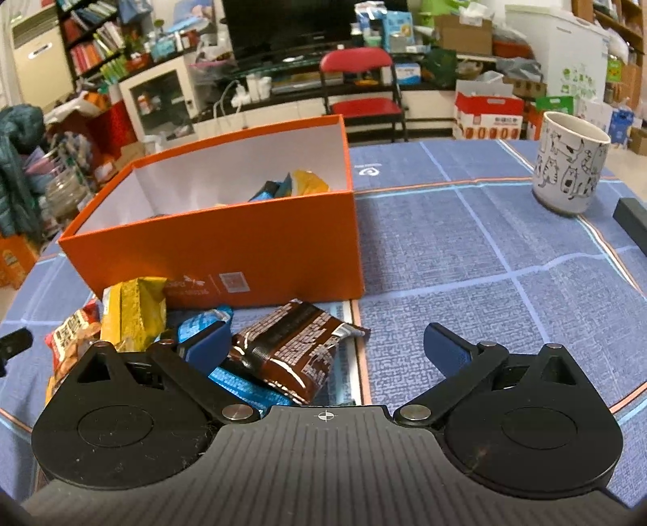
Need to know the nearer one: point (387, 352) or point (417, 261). point (387, 352)
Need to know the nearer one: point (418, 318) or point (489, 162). point (418, 318)
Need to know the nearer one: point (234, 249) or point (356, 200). point (234, 249)
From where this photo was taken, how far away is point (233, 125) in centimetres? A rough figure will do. 139 cm
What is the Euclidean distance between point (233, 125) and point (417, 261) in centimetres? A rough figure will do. 142 cm
